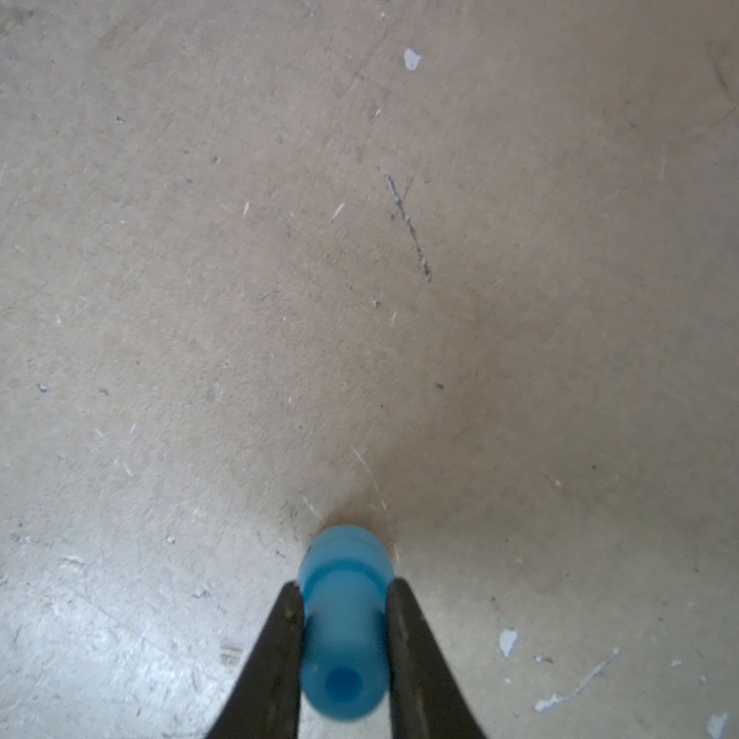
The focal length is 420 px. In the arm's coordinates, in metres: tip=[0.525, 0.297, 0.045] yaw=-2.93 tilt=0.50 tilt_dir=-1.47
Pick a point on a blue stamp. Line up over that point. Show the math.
Blue stamp: pixel (345, 634)
Going straight down, the gripper lands at: (343, 604)
Offset right in the image ≈ -0.001 m
Offset up in the image ≈ 0.002 m
Image right, in the arm's axes = (cos(yaw), sin(yaw)) = (cos(-2.93), sin(-2.93)) = (-0.978, -0.210)
Image up, in the arm's axes = (-sin(yaw), cos(yaw)) = (0.210, -0.978)
Move = offset right · image right + offset up · image up = -0.001 · (-0.978, -0.210) + 0.002 · (0.210, -0.978) = (0.001, -0.002) m
Goal = tip + move = (0.525, 0.297) + (0.001, -0.002) = (0.526, 0.295) m
Length of the move = √(0.001² + (-0.002)²) = 0.002 m
Lined up to begin with (within 0.02 m)? 0.002 < 0.02, so yes
